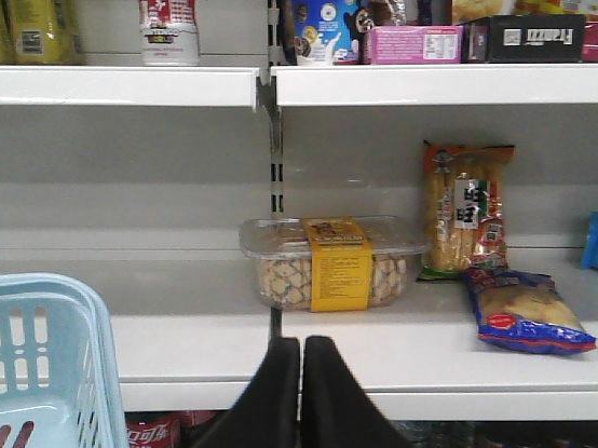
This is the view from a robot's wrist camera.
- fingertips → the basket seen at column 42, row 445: 14.6 inches
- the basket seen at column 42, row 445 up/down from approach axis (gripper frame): down 8.7 inches
